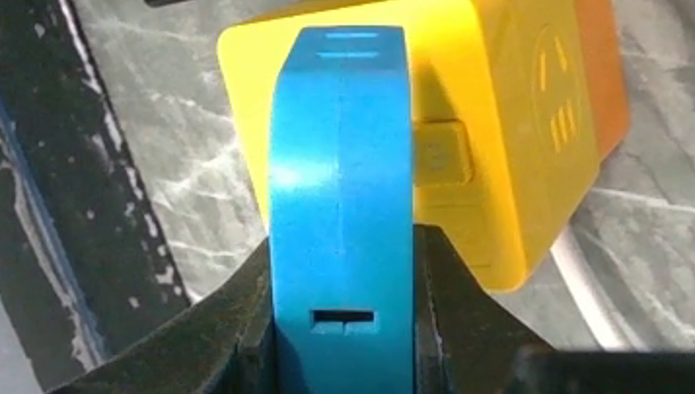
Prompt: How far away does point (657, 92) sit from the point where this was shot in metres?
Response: 0.222

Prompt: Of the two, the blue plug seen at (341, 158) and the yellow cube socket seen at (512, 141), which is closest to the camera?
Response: blue plug

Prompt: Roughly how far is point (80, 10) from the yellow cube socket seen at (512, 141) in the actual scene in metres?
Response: 0.222

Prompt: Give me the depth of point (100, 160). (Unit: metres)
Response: 0.348

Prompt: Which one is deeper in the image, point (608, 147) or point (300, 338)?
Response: point (608, 147)

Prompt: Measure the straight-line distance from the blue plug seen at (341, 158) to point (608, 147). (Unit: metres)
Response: 0.134

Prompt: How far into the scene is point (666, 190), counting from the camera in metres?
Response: 0.230

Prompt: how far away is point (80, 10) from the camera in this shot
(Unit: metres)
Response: 0.323

